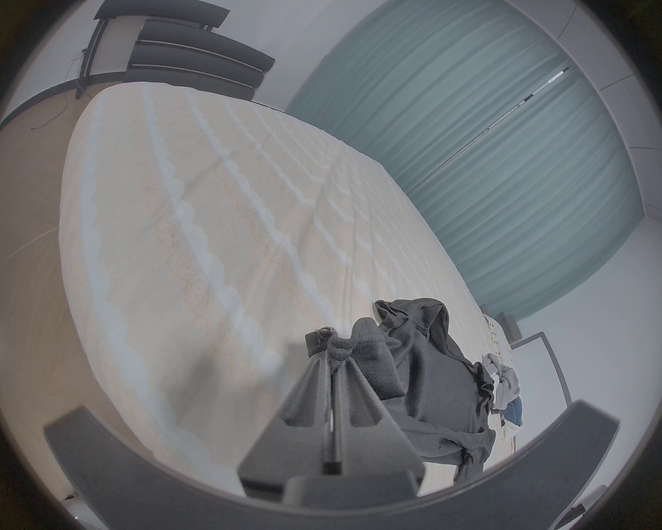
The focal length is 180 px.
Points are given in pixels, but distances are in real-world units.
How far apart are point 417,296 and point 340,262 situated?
0.207 m

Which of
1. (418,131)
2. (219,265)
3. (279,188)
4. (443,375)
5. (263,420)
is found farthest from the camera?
(418,131)

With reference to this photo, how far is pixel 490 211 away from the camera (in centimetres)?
112.3

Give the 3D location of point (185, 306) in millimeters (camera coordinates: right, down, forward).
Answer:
(-91, 26, 92)

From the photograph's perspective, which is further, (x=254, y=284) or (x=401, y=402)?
(x=401, y=402)

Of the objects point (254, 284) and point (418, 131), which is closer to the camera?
point (254, 284)

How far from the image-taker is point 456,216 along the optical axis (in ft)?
4.206

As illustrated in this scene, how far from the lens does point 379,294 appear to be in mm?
243

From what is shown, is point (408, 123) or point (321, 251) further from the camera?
point (408, 123)

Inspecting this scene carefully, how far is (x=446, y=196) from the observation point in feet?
4.162

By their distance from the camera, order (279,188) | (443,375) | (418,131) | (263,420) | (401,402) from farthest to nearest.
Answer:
(418,131) → (443,375) → (279,188) → (401,402) → (263,420)

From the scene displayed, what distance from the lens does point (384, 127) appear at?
128.5cm

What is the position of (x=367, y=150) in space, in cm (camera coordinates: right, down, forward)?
(34.2, -103.3, 143.6)

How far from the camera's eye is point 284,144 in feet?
0.989

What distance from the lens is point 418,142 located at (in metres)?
1.206

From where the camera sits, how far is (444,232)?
1382 millimetres

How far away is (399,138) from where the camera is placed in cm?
126.6

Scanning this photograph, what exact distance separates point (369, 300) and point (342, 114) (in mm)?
1895

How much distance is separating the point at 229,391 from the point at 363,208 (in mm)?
371

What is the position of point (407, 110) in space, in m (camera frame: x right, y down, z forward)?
(0.646, -1.291, 1.134)

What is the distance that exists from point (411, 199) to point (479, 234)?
66.0 cm

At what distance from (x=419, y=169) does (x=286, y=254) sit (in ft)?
5.181

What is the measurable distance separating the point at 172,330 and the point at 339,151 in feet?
2.139
